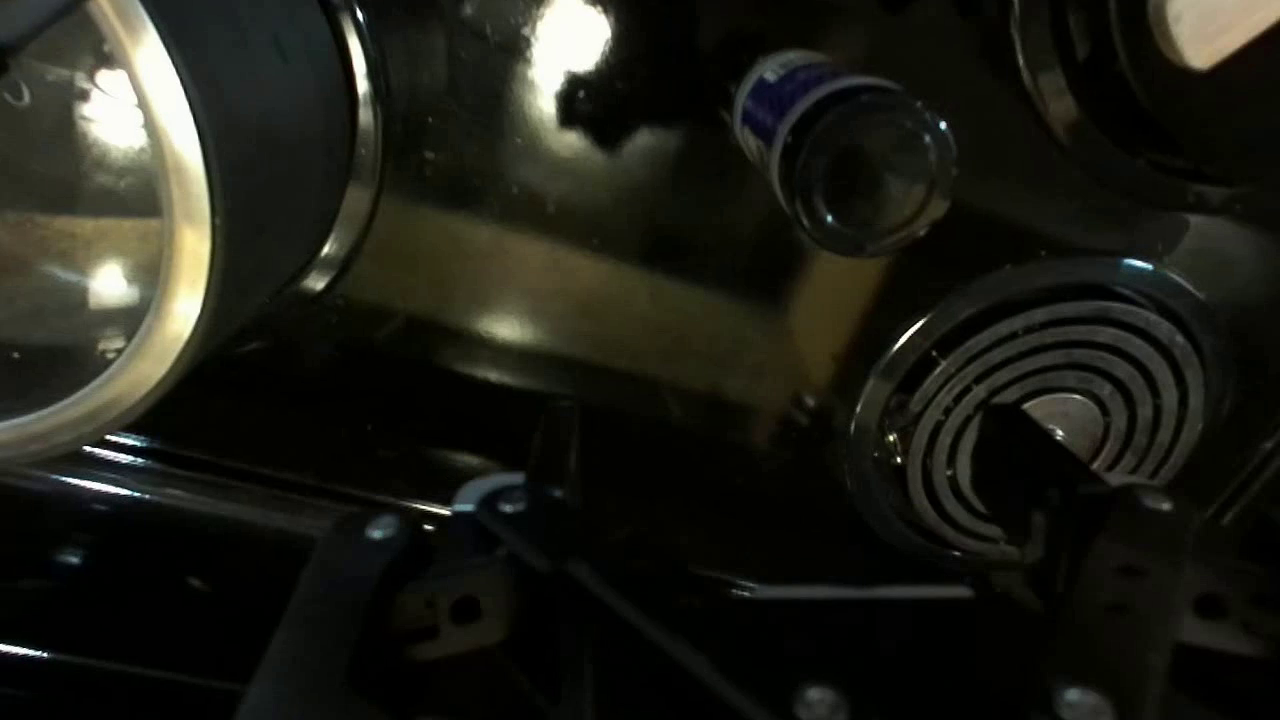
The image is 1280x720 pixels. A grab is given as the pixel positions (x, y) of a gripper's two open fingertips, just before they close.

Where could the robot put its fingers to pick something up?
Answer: [[767, 240], [923, 59]]

